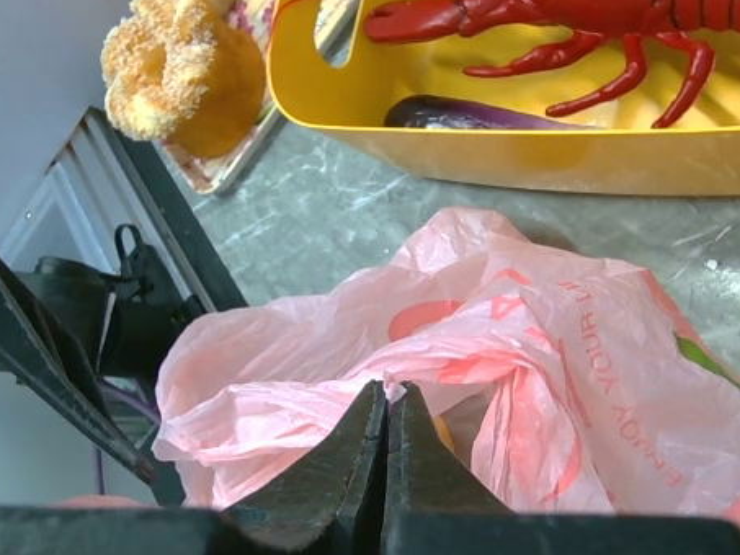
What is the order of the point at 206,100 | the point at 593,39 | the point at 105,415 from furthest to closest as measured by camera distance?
the point at 206,100
the point at 593,39
the point at 105,415

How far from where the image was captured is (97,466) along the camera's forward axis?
57.3cm

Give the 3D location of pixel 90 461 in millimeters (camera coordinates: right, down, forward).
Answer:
(-250, 165, 582)

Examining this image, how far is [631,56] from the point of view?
1.036 ft

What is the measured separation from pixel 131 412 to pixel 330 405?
397 millimetres

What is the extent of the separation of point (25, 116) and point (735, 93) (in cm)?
64.1

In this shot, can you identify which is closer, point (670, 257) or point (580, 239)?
point (670, 257)

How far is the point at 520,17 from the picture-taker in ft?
1.17

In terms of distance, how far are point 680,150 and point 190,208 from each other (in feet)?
1.42

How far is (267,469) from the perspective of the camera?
0.19 metres

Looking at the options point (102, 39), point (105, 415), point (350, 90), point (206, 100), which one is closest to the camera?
point (105, 415)

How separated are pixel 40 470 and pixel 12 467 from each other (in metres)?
0.05

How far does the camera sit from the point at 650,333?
0.746 feet

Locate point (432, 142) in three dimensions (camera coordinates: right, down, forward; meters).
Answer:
(0.031, -0.067, 0.325)

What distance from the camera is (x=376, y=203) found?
0.47m

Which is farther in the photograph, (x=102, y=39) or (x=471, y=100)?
(x=102, y=39)

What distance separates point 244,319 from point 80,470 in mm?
419

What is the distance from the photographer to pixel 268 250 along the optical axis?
1.696 feet

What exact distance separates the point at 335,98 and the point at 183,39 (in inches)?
6.37

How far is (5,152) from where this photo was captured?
2.261 ft

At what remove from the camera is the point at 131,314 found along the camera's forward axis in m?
0.50

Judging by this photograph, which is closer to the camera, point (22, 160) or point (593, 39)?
point (593, 39)

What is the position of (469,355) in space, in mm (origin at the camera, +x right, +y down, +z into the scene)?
(31, 24, 200)
